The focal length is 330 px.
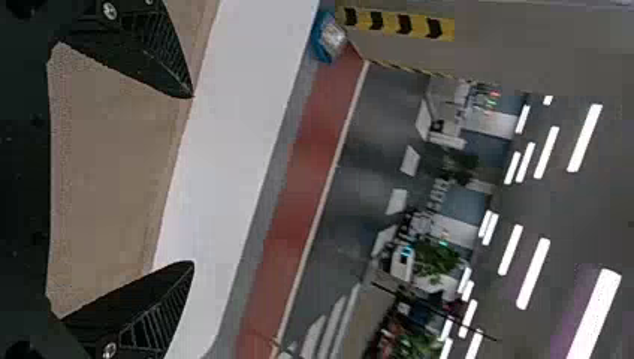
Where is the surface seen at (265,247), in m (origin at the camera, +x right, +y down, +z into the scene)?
(-0.427, 0.525, 2.456)

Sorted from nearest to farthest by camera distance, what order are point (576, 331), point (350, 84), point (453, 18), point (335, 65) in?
point (453, 18) → point (335, 65) → point (350, 84) → point (576, 331)

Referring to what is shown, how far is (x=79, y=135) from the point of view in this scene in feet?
0.93

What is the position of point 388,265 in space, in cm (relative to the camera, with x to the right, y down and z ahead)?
(152.3, 201.2, 746.8)

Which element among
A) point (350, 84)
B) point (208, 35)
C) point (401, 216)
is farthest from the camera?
point (401, 216)

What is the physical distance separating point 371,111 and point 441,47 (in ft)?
5.23

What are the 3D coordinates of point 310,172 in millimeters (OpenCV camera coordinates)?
(-98, -46, 2758)

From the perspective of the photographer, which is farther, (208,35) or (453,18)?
(453,18)

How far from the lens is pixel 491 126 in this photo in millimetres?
12768

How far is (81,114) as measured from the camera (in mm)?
279

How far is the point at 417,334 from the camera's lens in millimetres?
12236

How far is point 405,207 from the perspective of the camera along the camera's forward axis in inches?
345.21

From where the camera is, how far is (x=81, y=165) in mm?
291

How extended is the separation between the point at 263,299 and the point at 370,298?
5756 millimetres

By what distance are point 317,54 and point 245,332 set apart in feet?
7.23

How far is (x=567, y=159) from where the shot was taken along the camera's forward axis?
5.78 meters

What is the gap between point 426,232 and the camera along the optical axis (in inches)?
391.39

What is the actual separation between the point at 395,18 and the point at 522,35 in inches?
28.96

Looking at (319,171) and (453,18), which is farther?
(319,171)

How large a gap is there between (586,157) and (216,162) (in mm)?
6115

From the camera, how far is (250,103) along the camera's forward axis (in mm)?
476

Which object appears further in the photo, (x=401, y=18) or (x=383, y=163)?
(x=383, y=163)

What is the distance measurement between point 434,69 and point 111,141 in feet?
8.71
